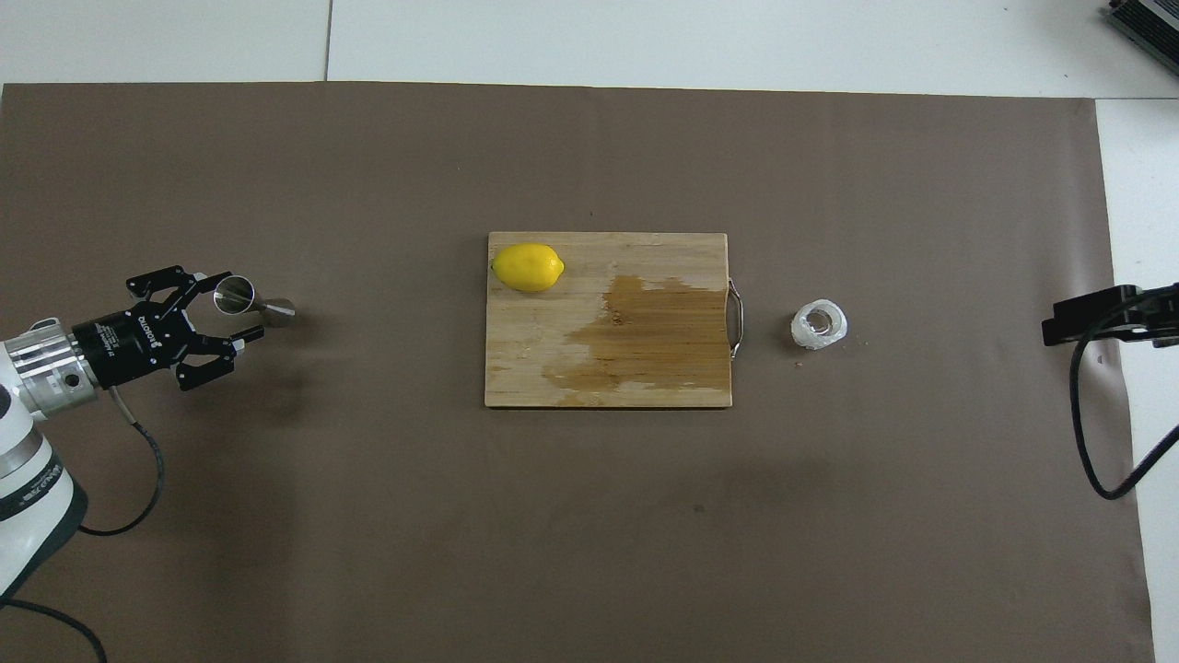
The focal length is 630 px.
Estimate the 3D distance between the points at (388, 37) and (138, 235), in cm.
45.5
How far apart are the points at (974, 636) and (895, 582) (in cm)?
11.8
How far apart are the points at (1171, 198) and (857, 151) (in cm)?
45.9
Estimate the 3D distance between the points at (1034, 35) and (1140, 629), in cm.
84.8
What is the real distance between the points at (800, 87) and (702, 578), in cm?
71.8
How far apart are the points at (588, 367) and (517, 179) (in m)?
0.295
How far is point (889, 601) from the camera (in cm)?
83.5
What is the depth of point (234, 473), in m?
0.844
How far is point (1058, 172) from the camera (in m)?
0.923
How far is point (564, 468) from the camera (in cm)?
85.5
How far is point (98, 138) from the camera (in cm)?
92.5
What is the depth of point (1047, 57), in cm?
94.8
